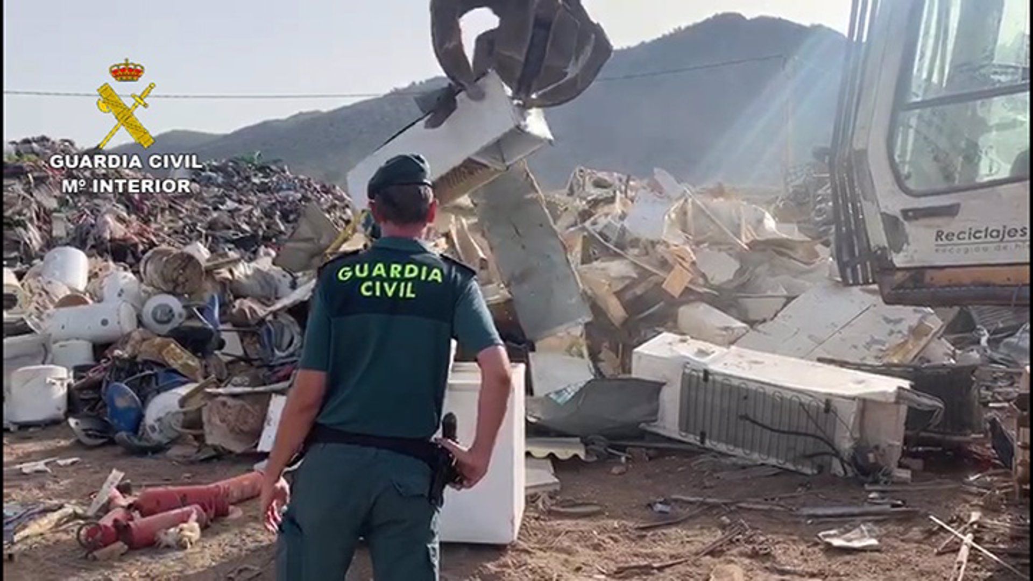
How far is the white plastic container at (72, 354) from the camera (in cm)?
774.6
